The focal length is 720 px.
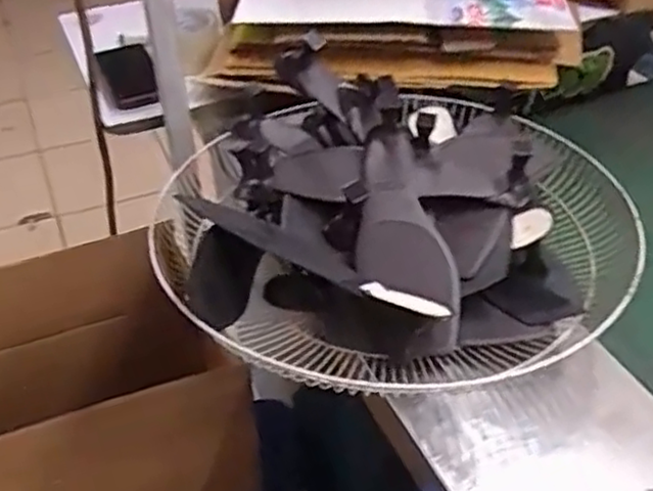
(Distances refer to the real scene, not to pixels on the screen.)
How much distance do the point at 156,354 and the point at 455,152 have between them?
22.03 inches

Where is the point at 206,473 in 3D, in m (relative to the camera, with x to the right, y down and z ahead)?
(-0.145, 0.276, 0.866)

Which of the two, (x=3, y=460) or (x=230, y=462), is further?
(x=230, y=462)

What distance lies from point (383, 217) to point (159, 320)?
48.8cm

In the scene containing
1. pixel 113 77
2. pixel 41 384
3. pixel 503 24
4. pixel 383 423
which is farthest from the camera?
pixel 113 77

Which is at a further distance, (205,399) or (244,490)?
(244,490)

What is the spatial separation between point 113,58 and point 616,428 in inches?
36.22

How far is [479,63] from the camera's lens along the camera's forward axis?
2.887 feet

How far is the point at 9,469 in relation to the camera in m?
0.74

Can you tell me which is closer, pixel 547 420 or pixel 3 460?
pixel 547 420

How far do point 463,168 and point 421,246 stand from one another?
0.10 m

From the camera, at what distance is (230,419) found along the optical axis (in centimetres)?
82.4

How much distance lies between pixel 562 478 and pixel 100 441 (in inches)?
18.92

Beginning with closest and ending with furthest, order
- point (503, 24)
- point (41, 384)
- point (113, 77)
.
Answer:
1. point (503, 24)
2. point (41, 384)
3. point (113, 77)

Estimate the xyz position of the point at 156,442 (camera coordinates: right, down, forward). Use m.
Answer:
(-0.190, 0.220, 0.800)

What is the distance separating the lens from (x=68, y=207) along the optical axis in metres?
2.13

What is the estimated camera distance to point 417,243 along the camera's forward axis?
0.62 meters

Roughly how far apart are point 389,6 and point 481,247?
0.51 meters

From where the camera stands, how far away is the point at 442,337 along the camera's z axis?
58.4 cm

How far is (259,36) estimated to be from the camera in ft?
2.97

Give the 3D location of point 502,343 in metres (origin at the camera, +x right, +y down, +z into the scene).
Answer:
(0.146, 0.081, 0.596)

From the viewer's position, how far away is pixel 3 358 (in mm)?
981

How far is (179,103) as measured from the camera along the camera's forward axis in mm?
921
